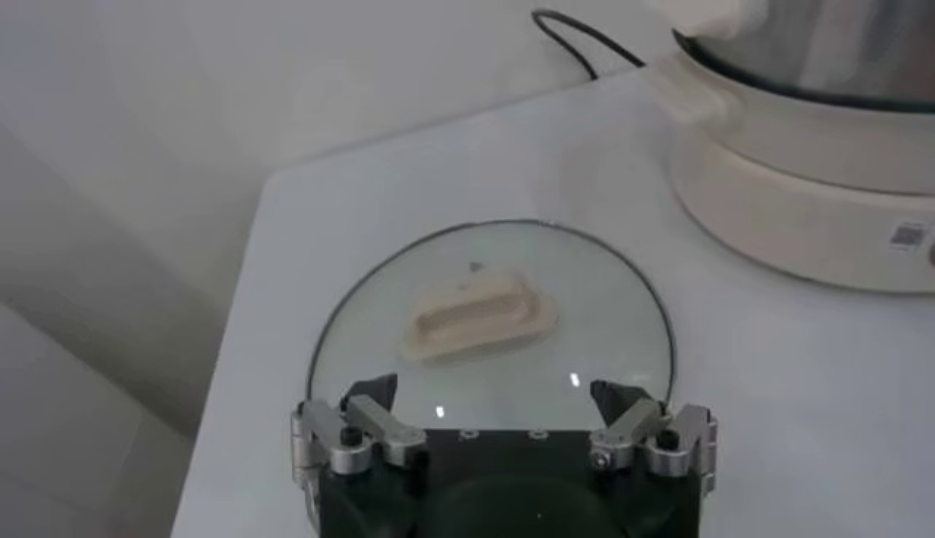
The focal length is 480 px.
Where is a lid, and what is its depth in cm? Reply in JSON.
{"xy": [507, 313], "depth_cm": 34.6}
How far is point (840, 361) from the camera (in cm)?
30.9
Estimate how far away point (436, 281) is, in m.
0.421
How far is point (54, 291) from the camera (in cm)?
66.4
